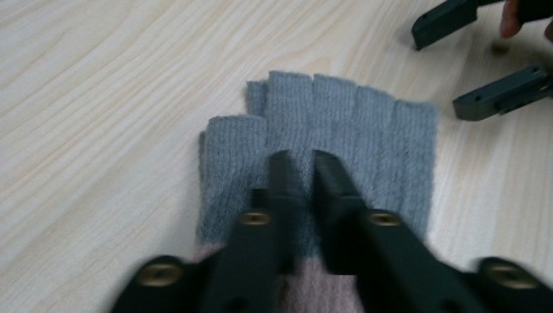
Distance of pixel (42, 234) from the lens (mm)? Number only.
120
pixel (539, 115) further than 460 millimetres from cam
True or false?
False.
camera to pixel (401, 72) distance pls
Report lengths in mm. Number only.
196
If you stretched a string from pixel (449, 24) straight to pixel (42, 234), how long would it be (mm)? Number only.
262
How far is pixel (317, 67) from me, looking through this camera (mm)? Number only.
187
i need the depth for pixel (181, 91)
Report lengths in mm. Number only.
162
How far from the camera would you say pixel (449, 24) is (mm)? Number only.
193
